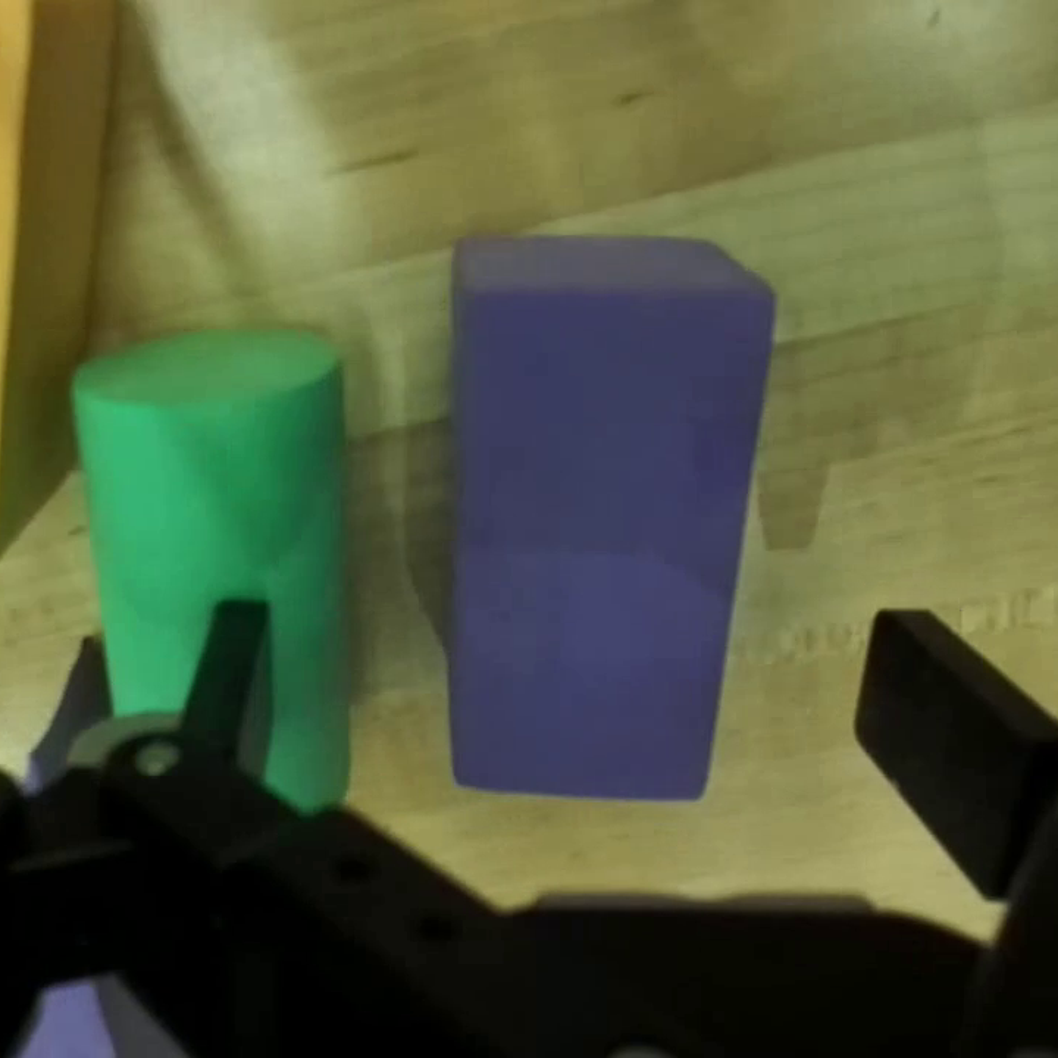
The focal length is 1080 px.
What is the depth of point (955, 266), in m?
0.161
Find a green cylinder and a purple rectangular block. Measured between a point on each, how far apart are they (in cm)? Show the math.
Green cylinder: pixel (219, 513), depth ≈ 14.2 cm
Purple rectangular block: pixel (598, 529), depth ≈ 13.6 cm
Offset in the image plane ≈ 4.9 cm
Depth offset = 14.2 − 13.6 = 0.6 cm
Straight-line distance = √(offset in the image plane² + depth offset²) = √(4.9² + 0.6²) = 4.9 cm
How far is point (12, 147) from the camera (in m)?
0.124
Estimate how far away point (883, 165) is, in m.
0.156
